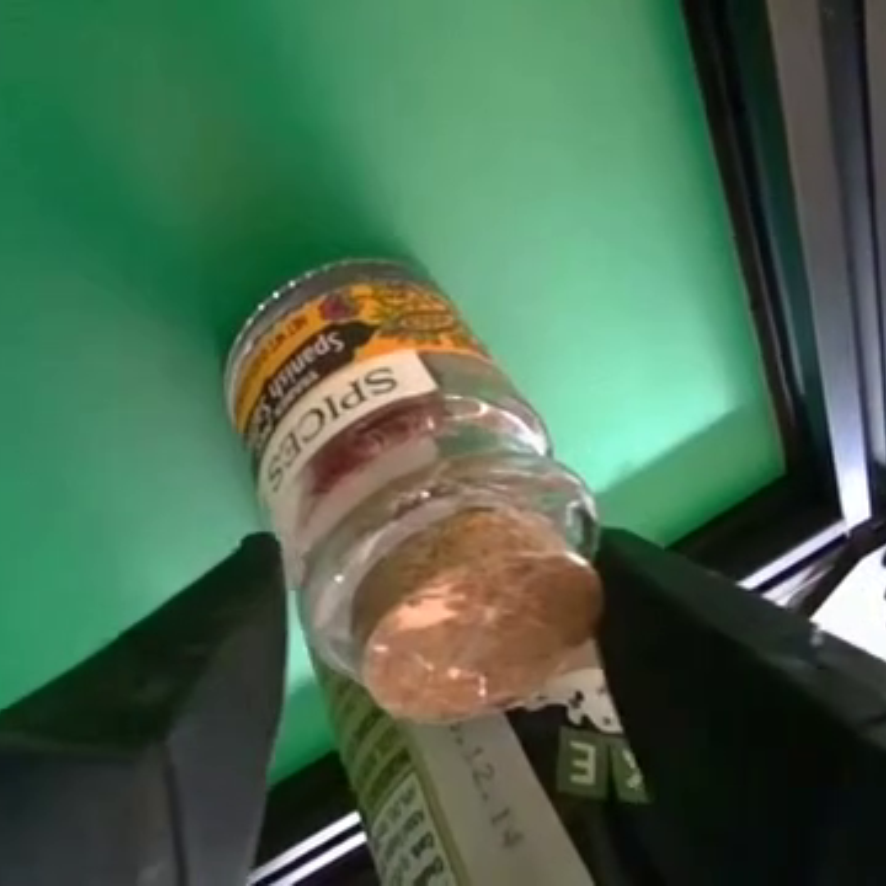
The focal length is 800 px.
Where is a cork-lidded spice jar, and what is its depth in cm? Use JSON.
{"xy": [392, 481], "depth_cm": 9.7}
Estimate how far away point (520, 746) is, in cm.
11.2
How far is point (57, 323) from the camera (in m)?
0.122
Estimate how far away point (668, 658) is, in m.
0.083
